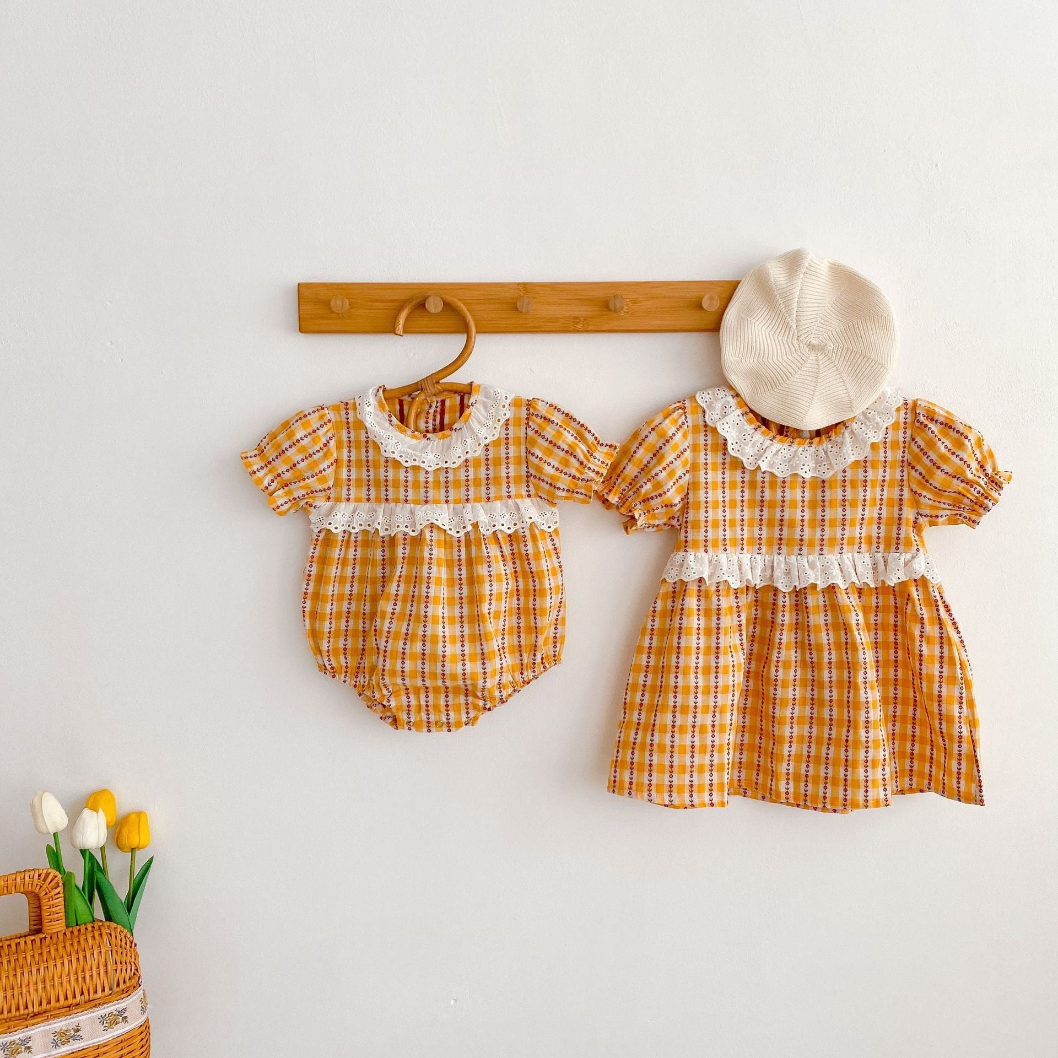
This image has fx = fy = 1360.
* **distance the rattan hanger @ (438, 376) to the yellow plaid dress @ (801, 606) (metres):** 0.5
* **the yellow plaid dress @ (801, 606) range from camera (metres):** 1.6
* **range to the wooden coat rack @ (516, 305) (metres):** 1.6
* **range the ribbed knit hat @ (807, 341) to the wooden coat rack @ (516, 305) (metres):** 0.3
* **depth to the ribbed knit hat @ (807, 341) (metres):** 1.6
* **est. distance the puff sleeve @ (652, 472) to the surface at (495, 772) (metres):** 0.4
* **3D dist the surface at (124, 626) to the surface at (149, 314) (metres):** 0.4
